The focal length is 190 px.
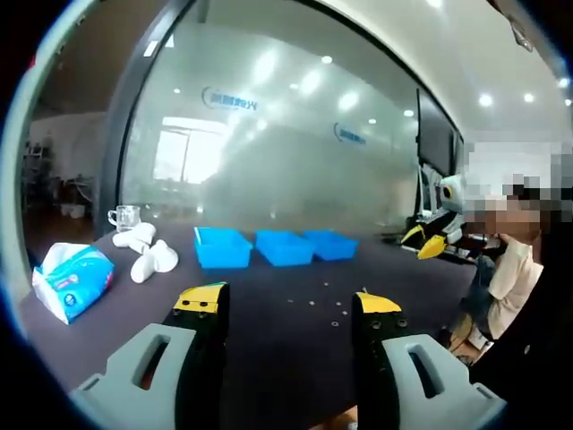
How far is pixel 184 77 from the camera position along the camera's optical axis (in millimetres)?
543

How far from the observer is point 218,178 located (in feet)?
2.258

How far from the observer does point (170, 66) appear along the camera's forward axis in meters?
0.498

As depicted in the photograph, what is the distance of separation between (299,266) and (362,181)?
75.0 cm

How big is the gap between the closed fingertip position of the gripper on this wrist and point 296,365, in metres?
0.121

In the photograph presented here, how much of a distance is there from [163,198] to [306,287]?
0.603m

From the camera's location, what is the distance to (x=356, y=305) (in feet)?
0.315

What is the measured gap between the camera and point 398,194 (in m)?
1.223

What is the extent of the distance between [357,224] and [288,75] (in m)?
0.880

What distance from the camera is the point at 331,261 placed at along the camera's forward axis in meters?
0.517

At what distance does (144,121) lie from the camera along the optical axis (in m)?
0.507

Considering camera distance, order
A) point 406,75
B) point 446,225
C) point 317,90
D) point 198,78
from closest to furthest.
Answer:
point 446,225
point 198,78
point 317,90
point 406,75

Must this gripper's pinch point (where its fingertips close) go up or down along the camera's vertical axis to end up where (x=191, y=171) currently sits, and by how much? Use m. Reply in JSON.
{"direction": "up", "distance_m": 0.188}

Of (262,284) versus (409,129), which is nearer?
(262,284)

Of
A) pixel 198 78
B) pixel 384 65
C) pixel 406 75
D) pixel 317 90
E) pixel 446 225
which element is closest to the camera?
pixel 446 225

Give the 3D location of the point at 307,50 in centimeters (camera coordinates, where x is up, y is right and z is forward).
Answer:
(84.2, 8.3, 75.5)

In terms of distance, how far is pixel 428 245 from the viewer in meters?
0.259

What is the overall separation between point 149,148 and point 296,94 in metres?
0.680

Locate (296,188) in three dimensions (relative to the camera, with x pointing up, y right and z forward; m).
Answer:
(0.087, 0.021, 0.845)

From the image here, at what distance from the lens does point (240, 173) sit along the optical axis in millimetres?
723

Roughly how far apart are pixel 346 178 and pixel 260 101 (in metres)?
0.582

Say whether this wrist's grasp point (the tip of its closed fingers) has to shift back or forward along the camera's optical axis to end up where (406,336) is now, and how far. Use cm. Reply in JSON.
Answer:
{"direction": "back", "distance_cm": 7.0}

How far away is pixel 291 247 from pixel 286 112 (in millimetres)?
610

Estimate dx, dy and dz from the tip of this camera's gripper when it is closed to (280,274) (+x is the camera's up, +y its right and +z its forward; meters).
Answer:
(-0.094, -0.022, 0.272)

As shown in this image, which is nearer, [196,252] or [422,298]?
[422,298]

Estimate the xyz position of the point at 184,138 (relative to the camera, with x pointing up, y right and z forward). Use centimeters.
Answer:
(26.3, -40.5, 60.1)

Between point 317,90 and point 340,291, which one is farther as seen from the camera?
point 317,90
